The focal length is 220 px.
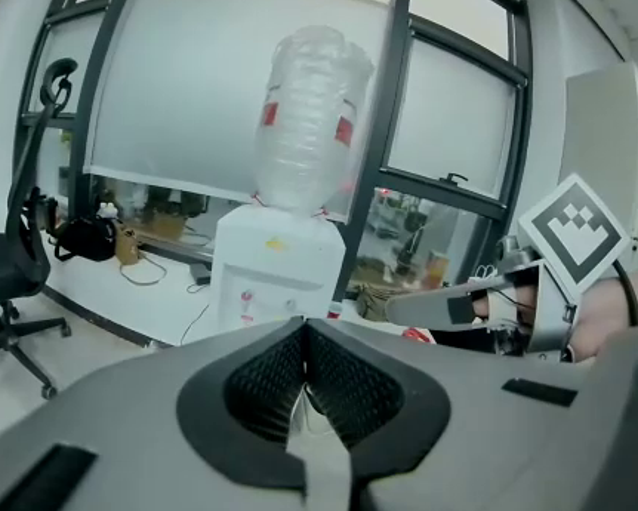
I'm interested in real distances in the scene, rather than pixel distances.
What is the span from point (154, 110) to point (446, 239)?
189.7 centimetres

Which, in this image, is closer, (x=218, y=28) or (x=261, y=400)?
(x=261, y=400)

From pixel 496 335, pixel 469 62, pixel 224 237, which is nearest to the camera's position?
pixel 496 335

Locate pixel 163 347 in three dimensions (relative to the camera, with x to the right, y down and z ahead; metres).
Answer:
(-0.738, 0.475, 0.935)

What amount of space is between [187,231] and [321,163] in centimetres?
108.2

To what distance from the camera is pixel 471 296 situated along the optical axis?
15.8cm

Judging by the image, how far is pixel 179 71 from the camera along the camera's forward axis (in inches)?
31.52

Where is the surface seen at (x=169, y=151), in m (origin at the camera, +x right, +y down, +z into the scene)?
(-0.802, -0.532, 0.958)

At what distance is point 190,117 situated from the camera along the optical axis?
0.90 metres

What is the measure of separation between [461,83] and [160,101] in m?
1.68

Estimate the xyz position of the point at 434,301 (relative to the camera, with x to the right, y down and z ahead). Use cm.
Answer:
(9.0, 3.8, 16.8)

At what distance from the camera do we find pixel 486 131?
1015 mm

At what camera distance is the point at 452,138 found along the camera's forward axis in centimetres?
102.2

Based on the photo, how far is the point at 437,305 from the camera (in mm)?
167

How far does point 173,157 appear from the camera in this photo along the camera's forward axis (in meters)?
0.97

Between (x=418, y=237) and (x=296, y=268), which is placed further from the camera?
(x=418, y=237)

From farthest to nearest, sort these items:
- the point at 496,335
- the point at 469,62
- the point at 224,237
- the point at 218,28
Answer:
the point at 469,62 > the point at 218,28 > the point at 224,237 > the point at 496,335

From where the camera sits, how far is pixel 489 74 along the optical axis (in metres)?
0.88

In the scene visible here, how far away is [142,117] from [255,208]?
3.448 feet

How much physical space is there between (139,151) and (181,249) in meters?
0.62

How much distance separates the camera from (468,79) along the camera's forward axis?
89.3 cm

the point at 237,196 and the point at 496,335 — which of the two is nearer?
the point at 496,335

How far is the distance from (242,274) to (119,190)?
1289 millimetres
